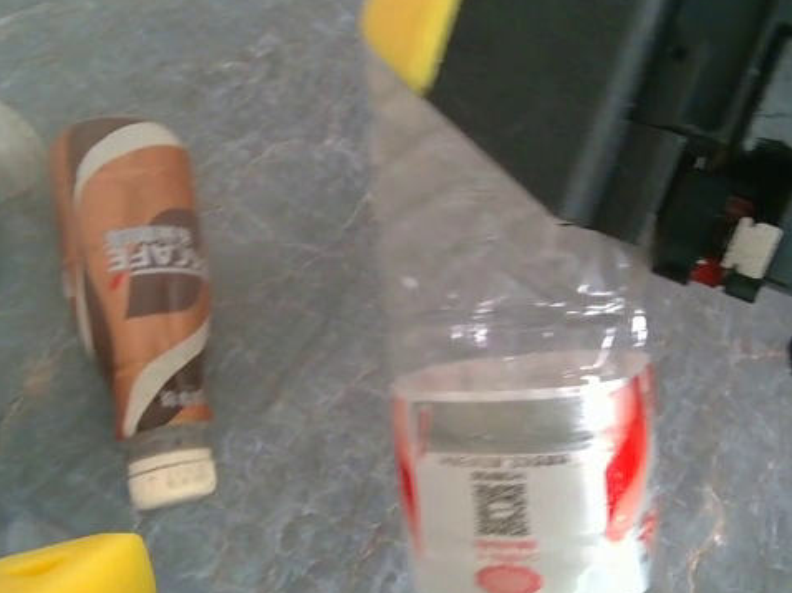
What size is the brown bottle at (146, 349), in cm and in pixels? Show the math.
True size ≈ 16.1 cm
Edge pixels: (111, 120), (170, 503)
Size in pixels = √((170 − 111)² + (503 − 120)²) = 388 px
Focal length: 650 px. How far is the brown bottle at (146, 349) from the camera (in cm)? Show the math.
Distance from the camera = focal length × true size ÷ size in pixels = 650 × 16.1 ÷ 388 = 27.0 cm
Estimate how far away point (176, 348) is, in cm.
26.4
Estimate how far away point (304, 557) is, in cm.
28.6
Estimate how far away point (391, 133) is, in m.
0.127
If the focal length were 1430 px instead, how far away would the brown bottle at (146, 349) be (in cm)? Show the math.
Distance from the camera = focal length × true size ÷ size in pixels = 1430 × 16.1 ÷ 388 = 59.3 cm
